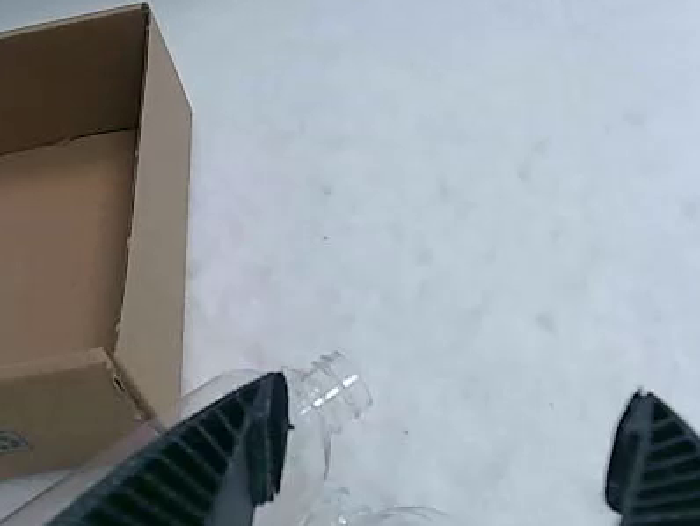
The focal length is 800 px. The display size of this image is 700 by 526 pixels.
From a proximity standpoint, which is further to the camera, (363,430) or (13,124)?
(13,124)

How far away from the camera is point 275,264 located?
268 mm

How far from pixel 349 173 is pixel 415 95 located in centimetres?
4.4

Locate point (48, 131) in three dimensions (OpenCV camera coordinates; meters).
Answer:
(-0.121, -0.053, 0.316)

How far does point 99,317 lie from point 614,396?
16.4 cm

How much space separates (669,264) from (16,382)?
0.189 metres

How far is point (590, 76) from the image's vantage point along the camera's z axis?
0.976 ft

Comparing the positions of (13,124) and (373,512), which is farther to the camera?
(13,124)

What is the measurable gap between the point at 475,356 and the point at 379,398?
0.102ft

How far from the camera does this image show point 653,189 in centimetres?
26.3

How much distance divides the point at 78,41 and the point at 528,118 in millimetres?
165

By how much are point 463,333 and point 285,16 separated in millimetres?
181

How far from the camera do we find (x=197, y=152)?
30.8cm

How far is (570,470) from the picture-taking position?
0.696ft

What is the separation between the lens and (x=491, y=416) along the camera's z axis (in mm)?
224

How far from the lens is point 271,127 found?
0.309 metres

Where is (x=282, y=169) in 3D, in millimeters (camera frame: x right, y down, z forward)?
(-25, -34, 294)

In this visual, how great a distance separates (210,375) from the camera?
0.244m

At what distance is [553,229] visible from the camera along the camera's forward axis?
10.20 inches

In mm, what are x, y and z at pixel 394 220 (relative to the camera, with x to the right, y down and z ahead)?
(15, -14, 271)

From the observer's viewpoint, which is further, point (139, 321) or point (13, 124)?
point (13, 124)
